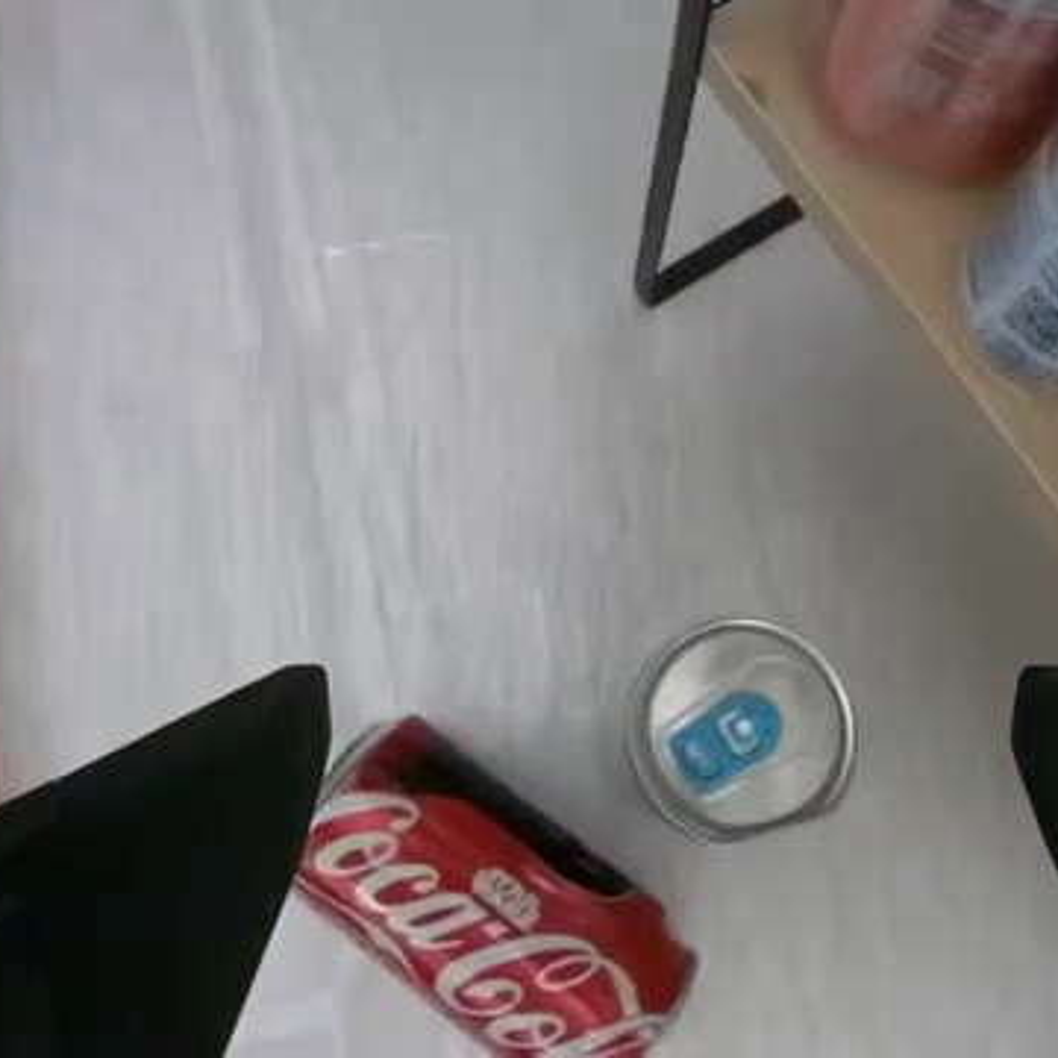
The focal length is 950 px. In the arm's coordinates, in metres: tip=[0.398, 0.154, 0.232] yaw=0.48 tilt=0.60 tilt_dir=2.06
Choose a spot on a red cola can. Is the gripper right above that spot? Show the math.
Red cola can: pixel (489, 918)
Where the gripper would land: (626, 741)
Gap right in the picture ≈ -0.037 m
Gap up in the picture ≈ -0.046 m
Picture right, in the arm's axes = (cos(yaw), sin(yaw)) = (cos(0.48), sin(0.48)) = (0.887, 0.462)
Picture up, in the arm's axes = (-sin(yaw), cos(yaw)) = (-0.462, 0.887)
Move = gap right × picture right + gap up × picture up = -0.037 × (0.887, 0.462) + (-0.046) × (-0.462, 0.887) = (-0.012, -0.058) m
New position = tip + move = (0.398, 0.154) + (-0.012, -0.058) = (0.386, 0.096) m
Distance to move = √((-0.012)² + (-0.058)²) = 0.059 m
Lined up (within 0.02 m)? 0.059 ≥ 0.02, so no
